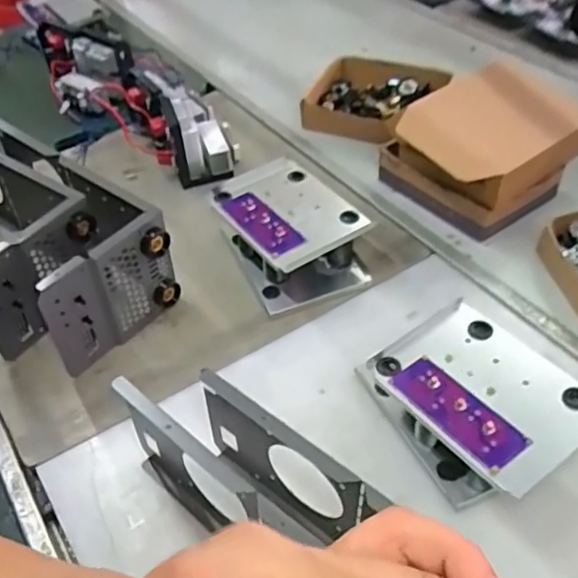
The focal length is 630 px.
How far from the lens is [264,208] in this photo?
873mm

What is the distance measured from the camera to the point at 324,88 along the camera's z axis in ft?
3.85

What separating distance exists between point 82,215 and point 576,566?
2.186ft

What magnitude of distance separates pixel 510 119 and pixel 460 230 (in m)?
0.23

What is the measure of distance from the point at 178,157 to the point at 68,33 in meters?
0.46

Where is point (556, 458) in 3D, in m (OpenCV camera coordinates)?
(0.247, 0.158, 0.605)

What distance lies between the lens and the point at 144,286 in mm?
836

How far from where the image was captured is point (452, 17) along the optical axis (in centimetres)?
140.7

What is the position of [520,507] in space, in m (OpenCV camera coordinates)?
(0.227, 0.216, 0.634)

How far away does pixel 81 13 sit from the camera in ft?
4.56

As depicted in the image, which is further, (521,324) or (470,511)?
(521,324)

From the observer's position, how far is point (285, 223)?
86.0cm

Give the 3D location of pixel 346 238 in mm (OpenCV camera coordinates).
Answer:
(72, -63, 819)

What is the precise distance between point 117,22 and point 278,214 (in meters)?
0.77

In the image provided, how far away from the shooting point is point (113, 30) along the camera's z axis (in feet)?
4.53

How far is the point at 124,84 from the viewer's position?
109.0 centimetres

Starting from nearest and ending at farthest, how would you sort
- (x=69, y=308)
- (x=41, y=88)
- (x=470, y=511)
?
(x=470, y=511) → (x=69, y=308) → (x=41, y=88)

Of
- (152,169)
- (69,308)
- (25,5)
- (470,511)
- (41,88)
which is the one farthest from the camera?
(25,5)

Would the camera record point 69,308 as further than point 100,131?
No

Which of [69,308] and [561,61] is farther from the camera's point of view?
[561,61]

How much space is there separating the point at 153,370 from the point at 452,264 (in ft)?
1.39

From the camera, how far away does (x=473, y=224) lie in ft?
2.93

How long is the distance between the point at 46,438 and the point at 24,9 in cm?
111.6
